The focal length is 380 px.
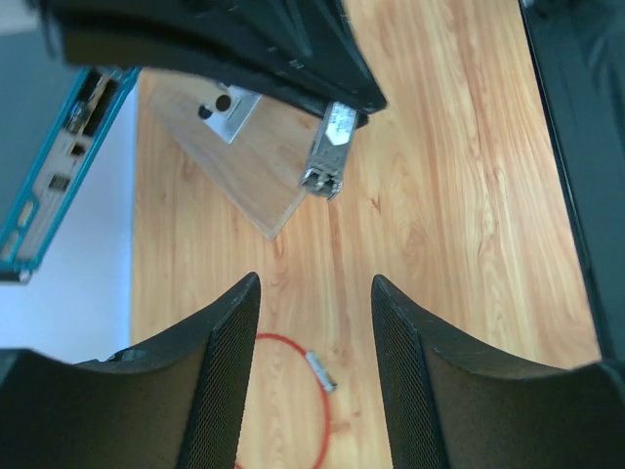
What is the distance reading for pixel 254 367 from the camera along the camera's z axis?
546 millimetres

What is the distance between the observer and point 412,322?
10.0cm

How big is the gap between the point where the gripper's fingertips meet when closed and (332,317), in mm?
359

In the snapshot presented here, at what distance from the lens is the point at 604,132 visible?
14.82 inches

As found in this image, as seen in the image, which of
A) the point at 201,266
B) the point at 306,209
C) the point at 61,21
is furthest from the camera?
the point at 201,266

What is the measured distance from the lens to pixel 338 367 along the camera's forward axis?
0.482 m

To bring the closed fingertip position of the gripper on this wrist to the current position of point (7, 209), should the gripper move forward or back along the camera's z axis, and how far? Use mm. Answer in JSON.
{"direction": "forward", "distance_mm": 180}

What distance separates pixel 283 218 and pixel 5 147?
0.319 metres

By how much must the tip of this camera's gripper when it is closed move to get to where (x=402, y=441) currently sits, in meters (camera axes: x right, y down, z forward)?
(0.022, 0.031, -0.054)

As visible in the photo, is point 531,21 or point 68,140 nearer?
point 68,140

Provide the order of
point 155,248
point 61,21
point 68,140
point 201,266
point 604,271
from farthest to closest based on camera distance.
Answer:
point 155,248, point 201,266, point 604,271, point 68,140, point 61,21

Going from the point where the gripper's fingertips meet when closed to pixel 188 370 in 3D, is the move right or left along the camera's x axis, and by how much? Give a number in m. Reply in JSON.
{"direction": "left", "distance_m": 0.023}

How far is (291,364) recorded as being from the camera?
0.517 m

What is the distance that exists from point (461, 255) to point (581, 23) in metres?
0.276

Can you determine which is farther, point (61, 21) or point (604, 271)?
point (604, 271)

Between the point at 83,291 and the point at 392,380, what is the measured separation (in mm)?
708

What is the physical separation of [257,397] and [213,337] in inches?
19.46

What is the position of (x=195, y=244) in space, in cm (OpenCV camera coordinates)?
(-20.9, 1.2, 64.5)

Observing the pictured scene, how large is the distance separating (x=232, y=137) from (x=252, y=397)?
401 mm

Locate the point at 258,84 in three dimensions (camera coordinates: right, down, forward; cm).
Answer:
(-2.5, -6.2, 15.4)

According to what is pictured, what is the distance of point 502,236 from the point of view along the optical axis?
412 millimetres

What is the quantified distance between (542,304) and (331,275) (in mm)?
245

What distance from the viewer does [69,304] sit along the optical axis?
64.2 centimetres

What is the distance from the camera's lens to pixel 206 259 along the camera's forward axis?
0.626 meters

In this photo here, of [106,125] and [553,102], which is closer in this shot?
[106,125]

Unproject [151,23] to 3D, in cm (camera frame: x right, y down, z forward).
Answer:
(-5.9, -7.6, 13.4)

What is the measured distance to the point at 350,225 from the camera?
0.506 metres
